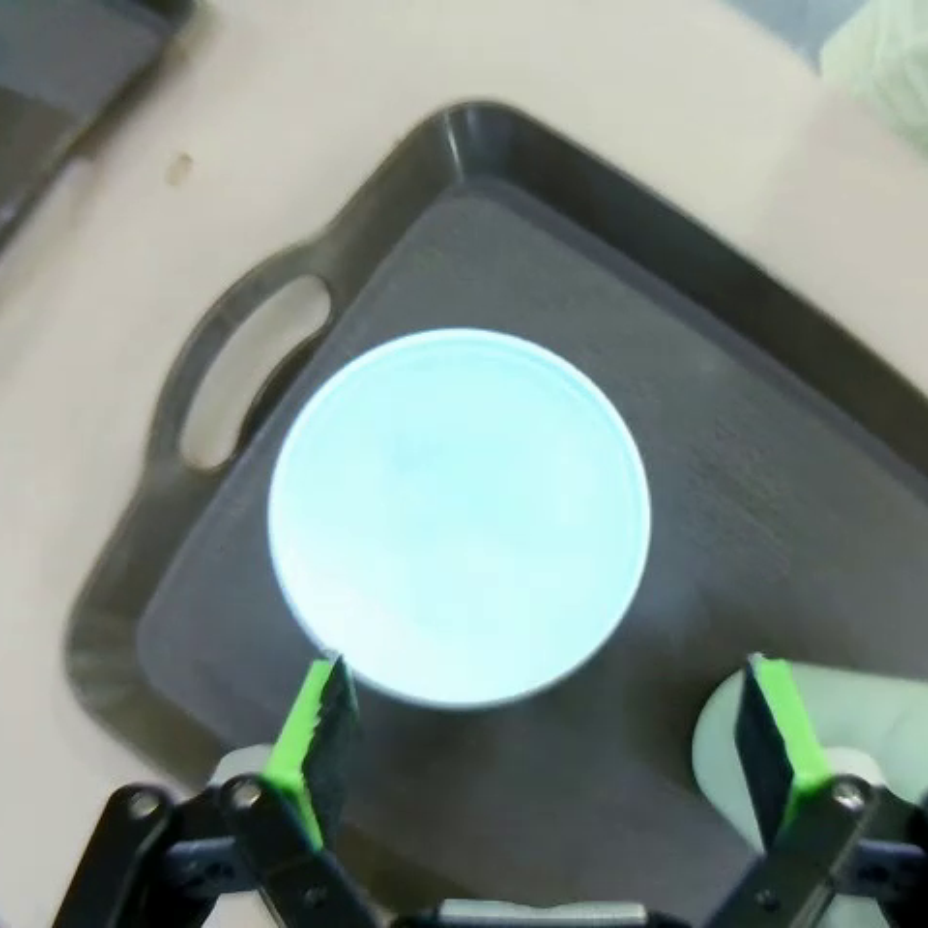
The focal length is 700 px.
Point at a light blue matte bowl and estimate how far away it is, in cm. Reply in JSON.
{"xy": [459, 503], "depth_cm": 20.8}
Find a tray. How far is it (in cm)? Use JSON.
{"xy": [836, 526], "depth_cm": 27.5}
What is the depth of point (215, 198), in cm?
25.5
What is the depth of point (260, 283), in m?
0.226
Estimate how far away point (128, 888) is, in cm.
7.7
